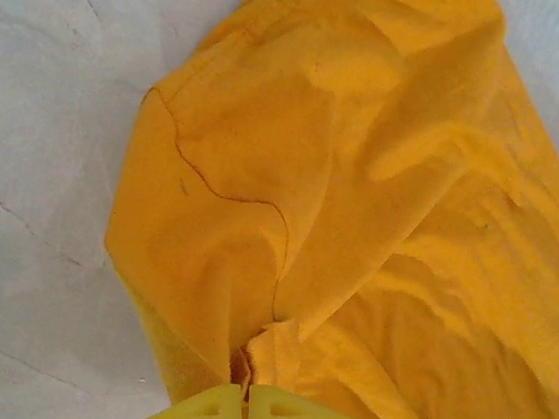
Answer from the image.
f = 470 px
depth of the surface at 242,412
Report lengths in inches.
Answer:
About 3.0 in.
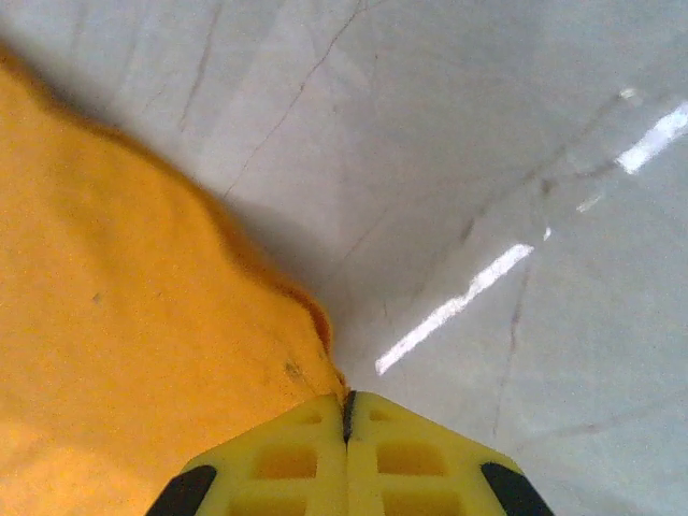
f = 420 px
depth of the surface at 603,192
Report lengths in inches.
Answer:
About 3.2 in.
